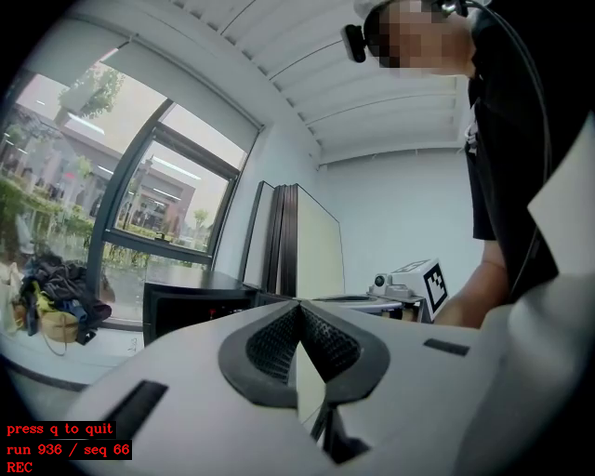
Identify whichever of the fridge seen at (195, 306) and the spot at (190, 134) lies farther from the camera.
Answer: spot at (190, 134)
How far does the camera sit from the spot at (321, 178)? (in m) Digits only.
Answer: 1.978
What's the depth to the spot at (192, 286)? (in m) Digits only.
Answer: 0.322
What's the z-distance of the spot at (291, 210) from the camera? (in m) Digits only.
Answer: 0.985
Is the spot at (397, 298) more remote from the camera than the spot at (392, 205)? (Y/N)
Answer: N
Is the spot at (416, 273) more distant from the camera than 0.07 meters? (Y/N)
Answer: Y
